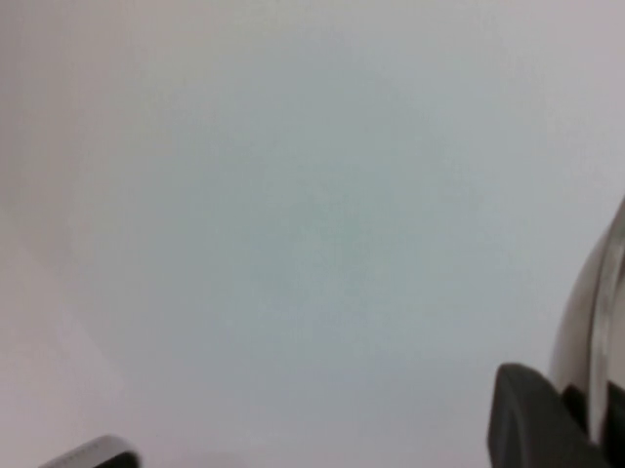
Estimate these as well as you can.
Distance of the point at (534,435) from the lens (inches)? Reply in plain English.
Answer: The distance between the camera and the point at (534,435) comes out to 3.4 inches.
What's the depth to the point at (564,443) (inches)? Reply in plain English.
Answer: The estimated depth of the point at (564,443) from the camera is 3.3 inches.
